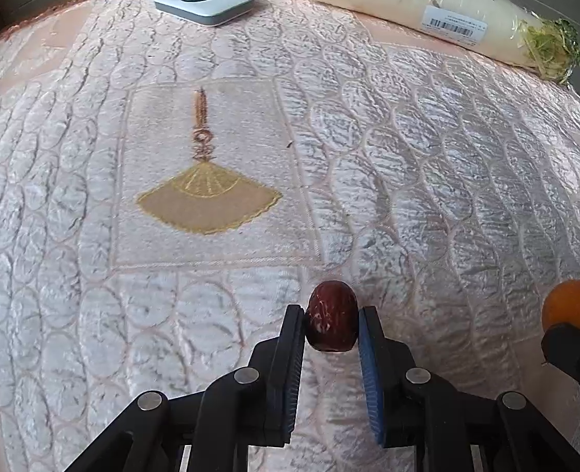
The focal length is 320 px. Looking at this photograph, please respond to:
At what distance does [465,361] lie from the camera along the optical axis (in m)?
0.133

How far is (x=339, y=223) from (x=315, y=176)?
0.030m

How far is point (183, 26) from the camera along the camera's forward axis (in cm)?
22.9

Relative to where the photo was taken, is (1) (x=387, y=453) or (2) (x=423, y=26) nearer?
(1) (x=387, y=453)

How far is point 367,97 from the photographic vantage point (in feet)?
0.653

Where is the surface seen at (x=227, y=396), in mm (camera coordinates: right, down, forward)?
(-17, 40, 72)

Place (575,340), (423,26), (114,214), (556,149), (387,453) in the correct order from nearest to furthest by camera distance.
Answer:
(575,340) < (387,453) < (114,214) < (556,149) < (423,26)

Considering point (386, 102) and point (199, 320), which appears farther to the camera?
point (386, 102)

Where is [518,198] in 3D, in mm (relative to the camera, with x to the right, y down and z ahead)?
(154, -27, 176)

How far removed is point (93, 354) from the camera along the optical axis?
12.5 cm

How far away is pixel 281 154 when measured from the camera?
0.176 metres

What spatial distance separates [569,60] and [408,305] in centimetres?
32.9

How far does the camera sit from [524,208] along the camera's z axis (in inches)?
6.79

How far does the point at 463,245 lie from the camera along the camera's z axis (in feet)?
0.523

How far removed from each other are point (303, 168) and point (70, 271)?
0.464 ft

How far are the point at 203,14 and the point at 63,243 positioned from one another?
0.674 feet

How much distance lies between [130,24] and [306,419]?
0.348m

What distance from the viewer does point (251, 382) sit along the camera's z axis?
7.8 cm

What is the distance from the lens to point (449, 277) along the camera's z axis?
0.152 m

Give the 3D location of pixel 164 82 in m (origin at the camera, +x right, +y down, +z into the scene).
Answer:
(-0.092, -0.108, 0.196)

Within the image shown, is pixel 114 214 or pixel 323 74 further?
pixel 323 74

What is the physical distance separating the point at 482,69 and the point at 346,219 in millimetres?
224

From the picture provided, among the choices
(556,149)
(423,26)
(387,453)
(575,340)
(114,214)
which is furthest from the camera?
(423,26)
